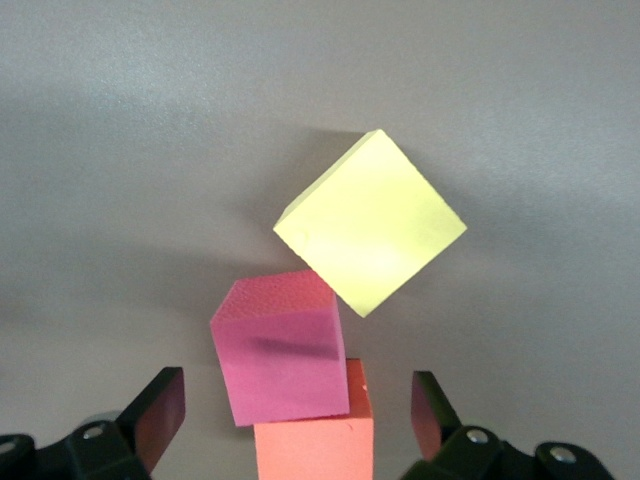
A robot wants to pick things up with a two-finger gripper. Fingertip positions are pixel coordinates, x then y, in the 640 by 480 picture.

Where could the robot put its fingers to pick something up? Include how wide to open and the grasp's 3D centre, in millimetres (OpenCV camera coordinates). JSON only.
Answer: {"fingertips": [[294, 165], [412, 280]], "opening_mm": 87, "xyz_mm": [17, -10, 202]}

